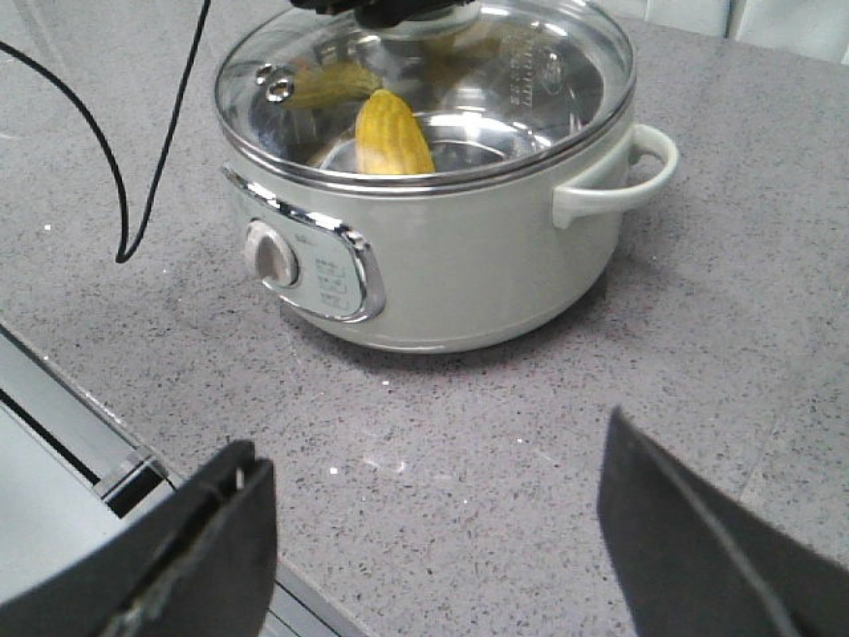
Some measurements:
If a laser dot intended for the corn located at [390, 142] fell on the pot handle, would the dot be off to the right or left of where it should be?
Answer: right
Which way would a fan aimed from the corn at the pot handle push the air, right or left as seen by the camera?
Answer: right
